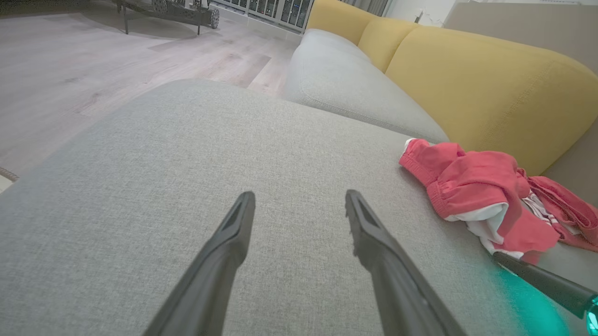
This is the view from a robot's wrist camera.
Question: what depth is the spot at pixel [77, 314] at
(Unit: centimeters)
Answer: 13.1 centimeters.

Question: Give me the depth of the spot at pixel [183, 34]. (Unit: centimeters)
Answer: 210.2 centimeters, roughly.

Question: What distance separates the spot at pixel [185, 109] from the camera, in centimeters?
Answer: Estimated at 33.3 centimeters.

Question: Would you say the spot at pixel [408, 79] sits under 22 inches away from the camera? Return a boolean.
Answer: False

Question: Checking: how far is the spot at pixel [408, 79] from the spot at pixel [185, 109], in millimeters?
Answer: It comes to 1283 millimeters.

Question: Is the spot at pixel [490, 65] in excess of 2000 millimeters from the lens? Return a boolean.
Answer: False

